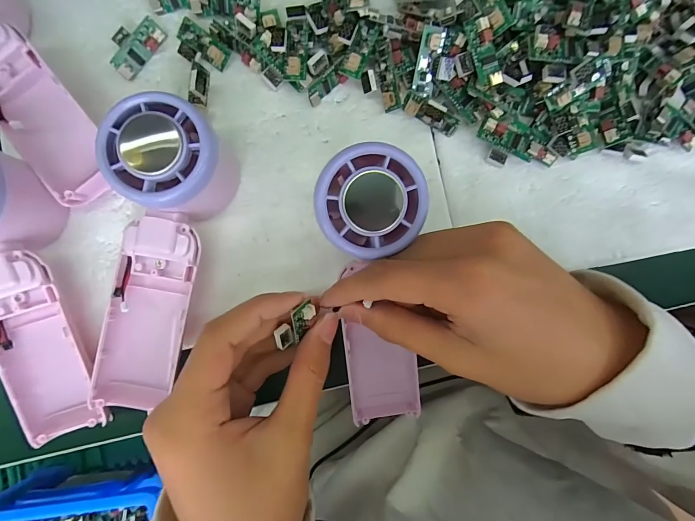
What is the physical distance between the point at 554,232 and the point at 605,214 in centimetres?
3.7

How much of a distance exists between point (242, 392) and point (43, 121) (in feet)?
0.633

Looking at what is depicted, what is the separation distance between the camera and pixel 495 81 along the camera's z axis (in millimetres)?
212

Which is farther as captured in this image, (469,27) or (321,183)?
(469,27)

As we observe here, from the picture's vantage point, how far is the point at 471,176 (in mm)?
235

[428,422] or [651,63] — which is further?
[428,422]

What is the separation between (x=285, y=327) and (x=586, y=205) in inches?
8.26

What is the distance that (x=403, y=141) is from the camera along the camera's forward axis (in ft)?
0.766

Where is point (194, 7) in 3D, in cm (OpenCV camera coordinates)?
(-9.7, -16.1, 22.5)

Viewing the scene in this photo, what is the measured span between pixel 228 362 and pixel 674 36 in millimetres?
340

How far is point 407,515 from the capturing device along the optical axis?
0.259m

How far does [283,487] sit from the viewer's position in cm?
15.9

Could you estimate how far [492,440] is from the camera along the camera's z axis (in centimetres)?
27.2

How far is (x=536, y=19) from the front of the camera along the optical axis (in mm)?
213

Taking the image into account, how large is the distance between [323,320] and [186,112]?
0.125 meters

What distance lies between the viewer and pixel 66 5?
0.228 m

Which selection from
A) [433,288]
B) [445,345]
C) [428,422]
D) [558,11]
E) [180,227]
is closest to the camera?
[433,288]

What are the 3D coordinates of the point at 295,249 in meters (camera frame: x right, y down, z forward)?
(-0.033, -0.007, 0.226)

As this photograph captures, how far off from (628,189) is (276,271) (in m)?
0.242

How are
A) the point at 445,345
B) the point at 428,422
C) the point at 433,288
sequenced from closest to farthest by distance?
1. the point at 433,288
2. the point at 445,345
3. the point at 428,422

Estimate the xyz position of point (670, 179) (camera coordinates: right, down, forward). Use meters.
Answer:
(0.219, -0.055, 0.240)

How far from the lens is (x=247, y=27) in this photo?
8.46 inches

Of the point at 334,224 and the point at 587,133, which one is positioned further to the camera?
the point at 587,133
